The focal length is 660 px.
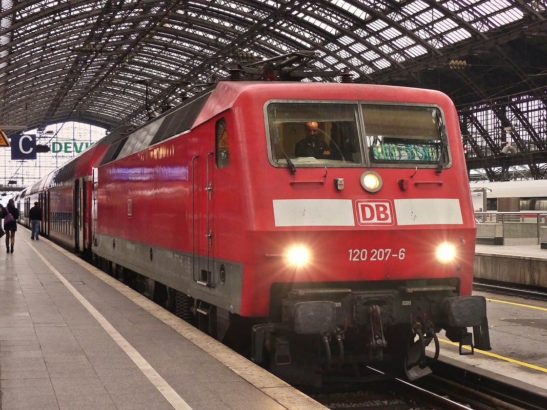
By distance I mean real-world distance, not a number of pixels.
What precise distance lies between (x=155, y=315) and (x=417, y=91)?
4819 mm

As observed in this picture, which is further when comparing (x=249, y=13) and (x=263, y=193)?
(x=249, y=13)

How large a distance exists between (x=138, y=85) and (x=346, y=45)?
28.5 metres

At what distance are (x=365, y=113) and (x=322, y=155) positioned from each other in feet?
2.35

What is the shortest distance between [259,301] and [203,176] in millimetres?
1847

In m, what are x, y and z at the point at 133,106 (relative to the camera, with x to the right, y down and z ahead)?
(-15.45, -10.83, 72.74)

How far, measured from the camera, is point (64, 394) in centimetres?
549

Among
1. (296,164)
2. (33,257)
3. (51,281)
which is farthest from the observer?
(33,257)

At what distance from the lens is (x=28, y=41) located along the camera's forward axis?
44.3 m

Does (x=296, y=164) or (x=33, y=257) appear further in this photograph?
(x=33, y=257)

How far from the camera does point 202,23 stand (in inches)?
1718

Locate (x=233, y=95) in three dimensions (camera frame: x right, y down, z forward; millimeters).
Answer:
(-420, -1155, 6919)

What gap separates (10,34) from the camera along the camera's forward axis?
133ft

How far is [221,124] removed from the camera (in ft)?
23.5

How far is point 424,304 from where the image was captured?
22.0ft

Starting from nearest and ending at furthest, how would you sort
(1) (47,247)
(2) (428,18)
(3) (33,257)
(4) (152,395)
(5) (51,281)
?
(4) (152,395) < (5) (51,281) < (3) (33,257) < (1) (47,247) < (2) (428,18)

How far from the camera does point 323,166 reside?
6.60 meters

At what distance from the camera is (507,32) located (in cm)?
3330

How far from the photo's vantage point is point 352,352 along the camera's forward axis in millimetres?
6935

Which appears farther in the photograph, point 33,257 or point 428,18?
point 428,18

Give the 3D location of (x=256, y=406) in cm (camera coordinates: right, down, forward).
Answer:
(-13, 160, 522)

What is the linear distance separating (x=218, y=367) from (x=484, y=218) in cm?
2202

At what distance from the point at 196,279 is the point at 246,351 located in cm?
107
